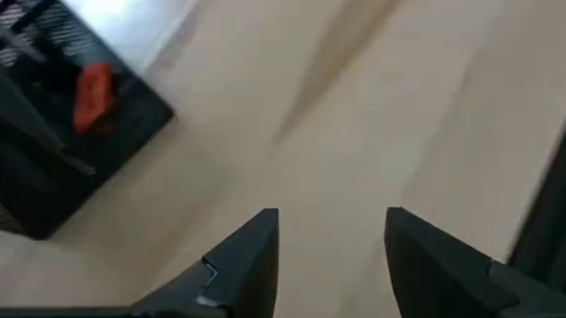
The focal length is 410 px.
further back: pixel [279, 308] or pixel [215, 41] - Pixel [215, 41]
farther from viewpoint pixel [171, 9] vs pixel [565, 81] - Pixel [171, 9]
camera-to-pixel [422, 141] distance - 196 millimeters
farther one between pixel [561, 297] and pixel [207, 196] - Pixel [207, 196]
